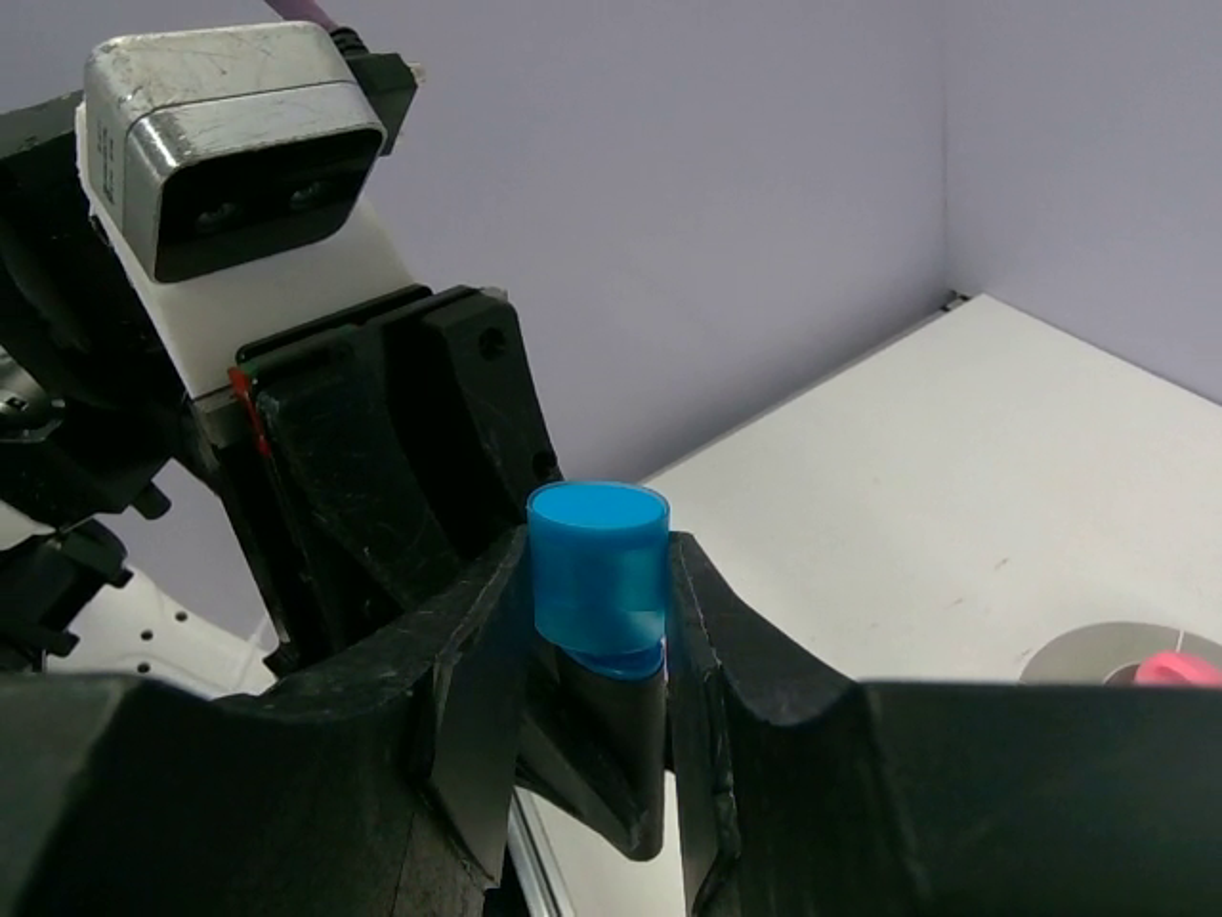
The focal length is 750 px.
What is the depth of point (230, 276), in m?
0.155
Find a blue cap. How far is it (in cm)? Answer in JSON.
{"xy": [600, 535], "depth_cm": 13.2}
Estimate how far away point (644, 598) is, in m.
0.139
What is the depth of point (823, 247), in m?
0.828
